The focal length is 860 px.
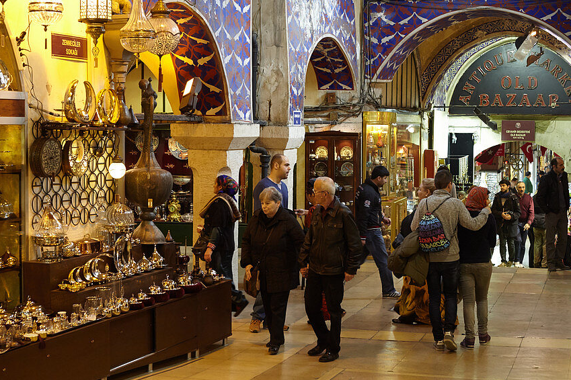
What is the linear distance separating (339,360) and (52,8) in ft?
11.6

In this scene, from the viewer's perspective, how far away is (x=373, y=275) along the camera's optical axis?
38.3 feet

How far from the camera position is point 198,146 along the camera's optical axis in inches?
403

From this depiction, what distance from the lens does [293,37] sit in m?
11.6

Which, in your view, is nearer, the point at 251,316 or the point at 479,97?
the point at 251,316

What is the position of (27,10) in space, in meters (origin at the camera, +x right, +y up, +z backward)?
(-1.92, 1.34, -6.31)

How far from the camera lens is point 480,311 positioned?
7.40m

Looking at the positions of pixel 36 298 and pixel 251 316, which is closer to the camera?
pixel 36 298

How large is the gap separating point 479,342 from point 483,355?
499 millimetres

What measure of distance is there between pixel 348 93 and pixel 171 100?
4.90 metres

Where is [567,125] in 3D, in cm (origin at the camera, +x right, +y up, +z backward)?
(728, 166, -2222)

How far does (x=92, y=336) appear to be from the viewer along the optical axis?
5.96 metres

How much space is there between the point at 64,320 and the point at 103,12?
2377mm

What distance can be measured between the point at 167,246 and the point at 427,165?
40.0 ft

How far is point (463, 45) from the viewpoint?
18488 millimetres

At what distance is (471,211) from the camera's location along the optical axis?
728 cm

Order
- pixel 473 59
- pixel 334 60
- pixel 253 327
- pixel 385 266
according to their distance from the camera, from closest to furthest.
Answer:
1. pixel 253 327
2. pixel 385 266
3. pixel 334 60
4. pixel 473 59

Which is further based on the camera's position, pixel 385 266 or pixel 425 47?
pixel 425 47

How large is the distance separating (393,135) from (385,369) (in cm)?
901

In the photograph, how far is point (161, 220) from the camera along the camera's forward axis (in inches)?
531

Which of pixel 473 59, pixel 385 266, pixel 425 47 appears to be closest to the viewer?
pixel 385 266

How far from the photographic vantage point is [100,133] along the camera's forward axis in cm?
738

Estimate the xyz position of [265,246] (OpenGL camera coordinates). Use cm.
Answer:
(-16, -47, -706)
